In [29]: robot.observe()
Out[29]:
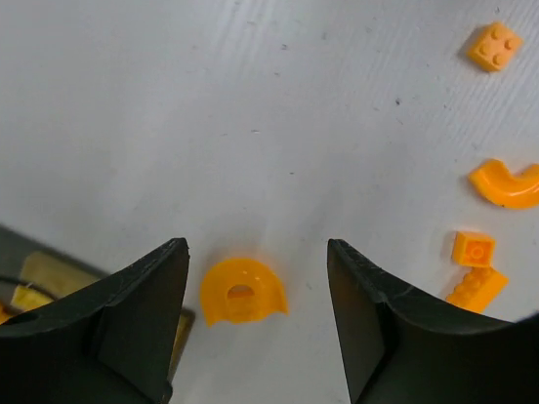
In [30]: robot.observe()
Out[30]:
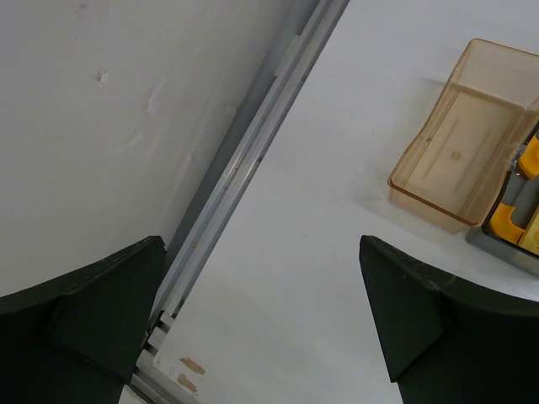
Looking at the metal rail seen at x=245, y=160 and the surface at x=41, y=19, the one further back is the metal rail seen at x=245, y=160.
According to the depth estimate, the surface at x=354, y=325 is 32.1 cm from the camera.
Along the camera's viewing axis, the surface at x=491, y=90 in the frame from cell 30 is 33.5 cm out.
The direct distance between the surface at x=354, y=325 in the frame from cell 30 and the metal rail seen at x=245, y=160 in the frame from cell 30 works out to 23.2 cm.
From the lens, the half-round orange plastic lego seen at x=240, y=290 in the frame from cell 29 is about 21.8 cm away.
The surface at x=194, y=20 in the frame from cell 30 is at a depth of 33.4 cm.
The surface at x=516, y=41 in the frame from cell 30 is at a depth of 35.0 cm.
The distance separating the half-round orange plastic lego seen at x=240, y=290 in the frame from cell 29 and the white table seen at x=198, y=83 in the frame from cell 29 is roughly 11.5 cm.
